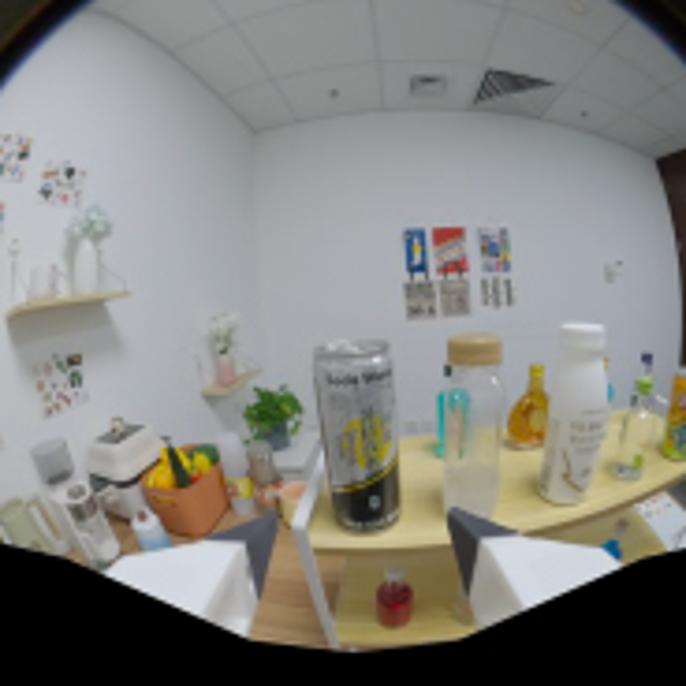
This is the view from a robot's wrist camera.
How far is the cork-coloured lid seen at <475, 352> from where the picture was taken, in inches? 7.8 inches
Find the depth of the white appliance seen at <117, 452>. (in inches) 23.8 inches
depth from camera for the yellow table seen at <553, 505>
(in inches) 8.1 inches
